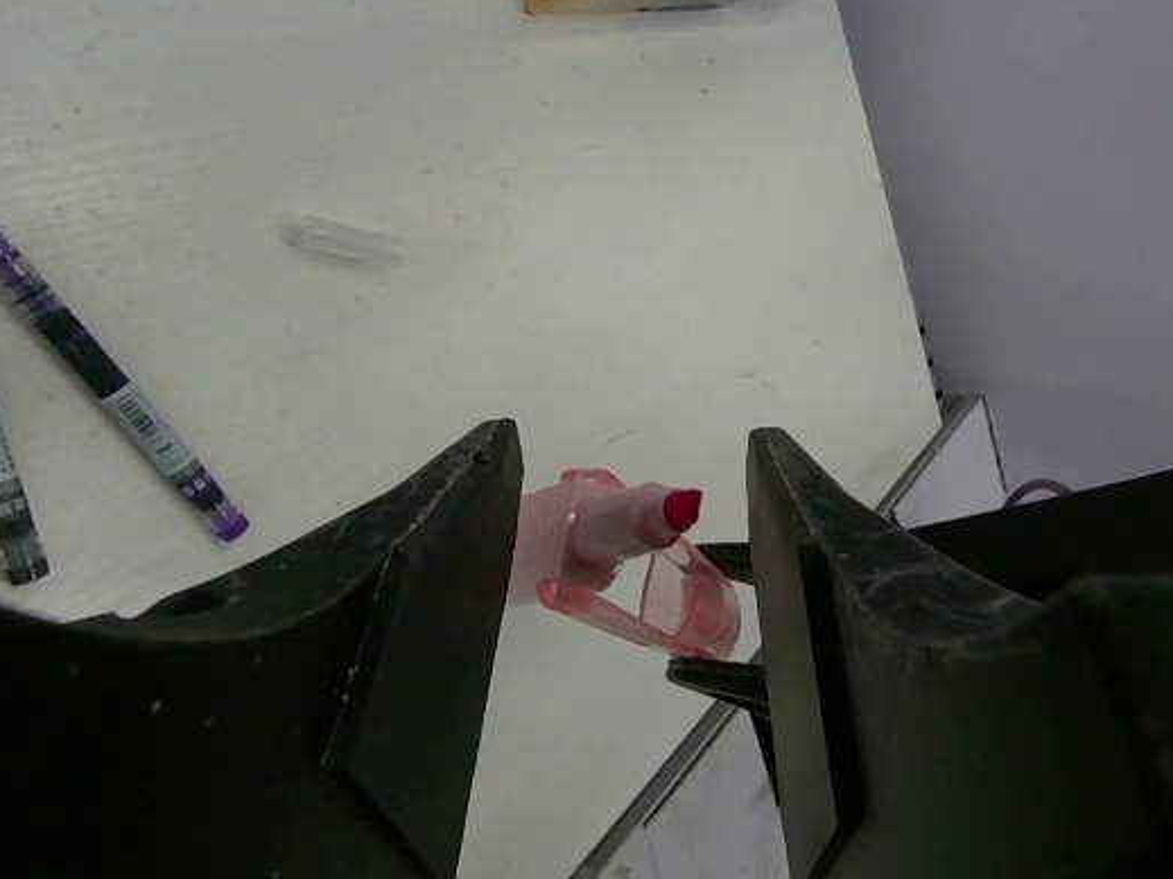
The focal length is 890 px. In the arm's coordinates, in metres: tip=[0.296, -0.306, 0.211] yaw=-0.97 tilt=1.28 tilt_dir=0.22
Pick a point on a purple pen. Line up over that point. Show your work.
Purple pen: pixel (125, 403)
Going straight down, the gripper lands at: (166, 480)
Error right in the picture: about -0.016 m
Error up in the picture: about 0.022 m
Picture right, in the arm's axes = (cos(yaw), sin(yaw)) = (cos(-0.97), sin(-0.97)) = (0.565, -0.825)
Picture up, in the arm's axes = (-sin(yaw), cos(yaw)) = (0.825, 0.565)
Move = error right * picture right + error up * picture up = -0.016 * (0.565, -0.825) + 0.022 * (0.825, 0.565) = (0.009, 0.026) m
Target = tip + move = (0.296, -0.306) + (0.009, 0.026) = (0.305, -0.280) m
Length of the move = sqrt(0.009^2 + 0.026^2) = 0.028 m
Lined up already (within 0.02 m)? 0.028 >= 0.02, so no
